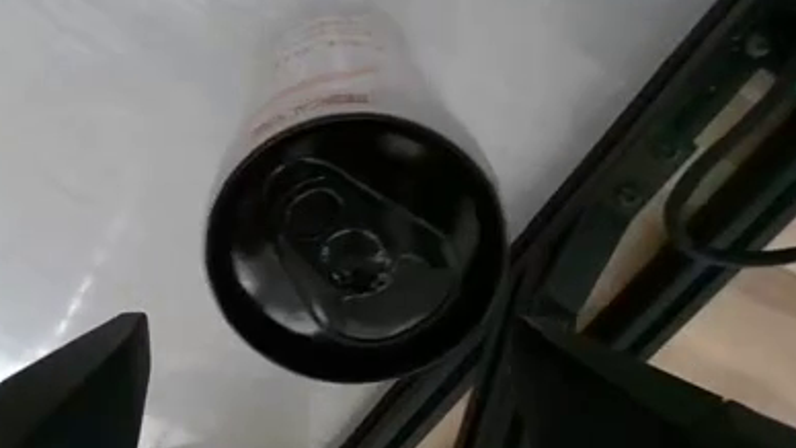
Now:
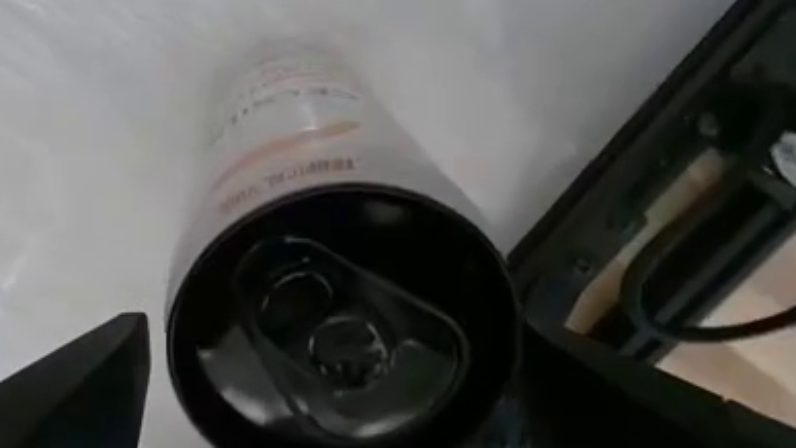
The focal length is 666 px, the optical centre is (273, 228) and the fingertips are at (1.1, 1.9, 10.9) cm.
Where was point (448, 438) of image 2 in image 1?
[448, 338]
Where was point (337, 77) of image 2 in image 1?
[374, 30]
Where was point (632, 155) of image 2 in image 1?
[680, 83]
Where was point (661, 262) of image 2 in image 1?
[717, 188]
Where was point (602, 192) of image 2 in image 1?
[649, 122]
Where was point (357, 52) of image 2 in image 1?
[402, 9]
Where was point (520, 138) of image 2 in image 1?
[565, 78]
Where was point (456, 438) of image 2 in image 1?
[455, 338]
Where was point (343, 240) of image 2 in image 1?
[353, 162]
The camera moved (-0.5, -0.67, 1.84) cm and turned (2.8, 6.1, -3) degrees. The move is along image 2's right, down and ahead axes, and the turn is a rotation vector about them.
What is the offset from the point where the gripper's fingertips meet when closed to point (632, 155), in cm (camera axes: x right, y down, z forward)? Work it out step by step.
Match in image 1: (680, 83)
Lens distortion: small
Without the rotation = (680, 83) rotated by (-2.8, -6.1, 3) degrees = (591, 142)
Shift in x = 591 - 632 = -41 px
Pixels from centre = 591 - 273 = 318 px
Depth = (focal length * move right - pixels from centre * move ahead) / shift = (666 * (-0.5) - 318 * 1.84) / (-41) = (-333 - 585.12) / (-41) = -918.12 / (-41) = 22.4 cm
Right of the camera = (x - centre x) * depth / focal length = (632 - 273) * 22.4 / 666 = 12.1 cm
Down from the camera = (y - centre y) * depth / focal length = (155 - 228) * 22.4 / 666 = -2.5 cm
Offset = (right, down, depth) - fingertips = (12.1, -2.5, 22.4) - (1.1, 1.9, 10.9) = (11.0, -4.4, 11.5) cm
Between the fingers? no
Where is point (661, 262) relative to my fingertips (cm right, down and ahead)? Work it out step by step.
Match in image 1: (717, 188)
Lens distortion: small
Without the rotation = (717, 188) rotated by (-2.8, -6.1, 3) degrees = (621, 242)
Shift in x = 621 - 661 = -40 px
Pixels from centre = 621 - 273 = 348 px
Depth = (focal length * move right - pixels from centre * move ahead) / shift = (666 * (-0.5) - 348 * 1.84) / (-40) = (-333 - 640.32) / (-40) = -973.32 / (-40) = 24.3 cm
Right of the camera = (x - centre x) * depth / focal length = (661 - 273) * 24.3 / 666 = 14.2 cm
Down from the camera = (y - centre y) * depth / focal length = (262 - 228) * 24.3 / 666 = 1.2 cm
Offset = (right, down, depth) - fingertips = (14.2, 1.2, 24.3) - (1.1, 1.9, 10.9) = (13.1, -0.7, 13.4) cm
Between the fingers? no
